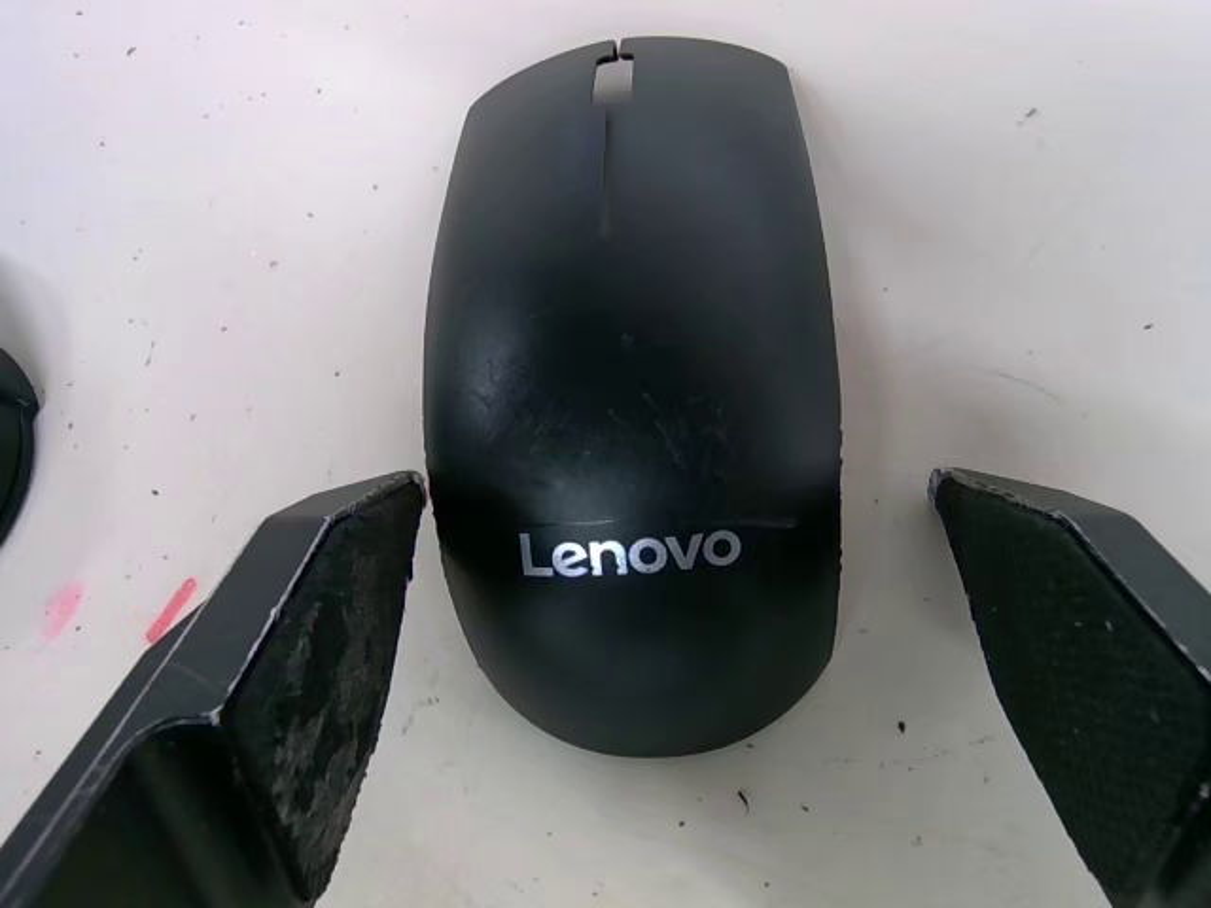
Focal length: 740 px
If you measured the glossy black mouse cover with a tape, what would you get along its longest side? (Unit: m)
about 0.104 m

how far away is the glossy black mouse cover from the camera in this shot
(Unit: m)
about 0.090 m

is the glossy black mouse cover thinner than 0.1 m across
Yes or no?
yes

